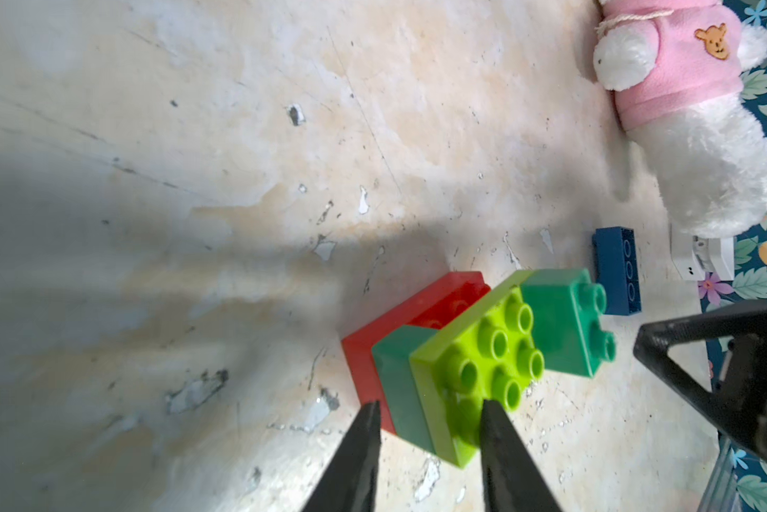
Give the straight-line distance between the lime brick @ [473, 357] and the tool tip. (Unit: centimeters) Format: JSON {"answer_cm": 2}
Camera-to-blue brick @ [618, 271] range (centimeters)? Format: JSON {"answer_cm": 28}
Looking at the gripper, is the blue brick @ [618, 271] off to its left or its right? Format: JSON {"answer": "right"}
